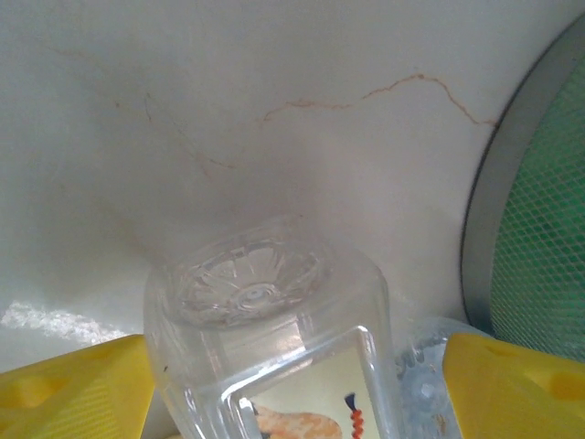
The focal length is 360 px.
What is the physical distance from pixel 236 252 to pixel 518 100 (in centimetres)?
13.5

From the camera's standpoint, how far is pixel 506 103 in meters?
0.155

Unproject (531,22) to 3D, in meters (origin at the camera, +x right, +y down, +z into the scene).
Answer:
(0.098, -0.080, 0.146)

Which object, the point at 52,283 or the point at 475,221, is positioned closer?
the point at 52,283

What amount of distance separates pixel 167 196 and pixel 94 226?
22mm

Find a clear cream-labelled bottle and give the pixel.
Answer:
(266, 312)

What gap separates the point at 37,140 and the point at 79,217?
0.022 m

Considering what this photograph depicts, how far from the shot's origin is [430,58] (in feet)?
0.431

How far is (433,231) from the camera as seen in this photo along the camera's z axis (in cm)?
16.1

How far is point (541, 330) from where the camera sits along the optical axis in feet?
0.479

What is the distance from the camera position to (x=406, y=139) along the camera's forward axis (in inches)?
5.46

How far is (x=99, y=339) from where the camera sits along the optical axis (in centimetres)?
11.4

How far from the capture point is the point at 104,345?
0.084 metres

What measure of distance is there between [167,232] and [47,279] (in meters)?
0.036

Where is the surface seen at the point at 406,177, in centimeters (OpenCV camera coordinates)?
(4.6, -1.7, 14.5)

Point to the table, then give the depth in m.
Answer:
(228, 110), 0.108 m

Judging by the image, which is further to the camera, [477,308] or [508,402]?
[477,308]

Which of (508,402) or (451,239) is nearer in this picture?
(508,402)

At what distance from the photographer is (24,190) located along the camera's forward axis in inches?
3.68
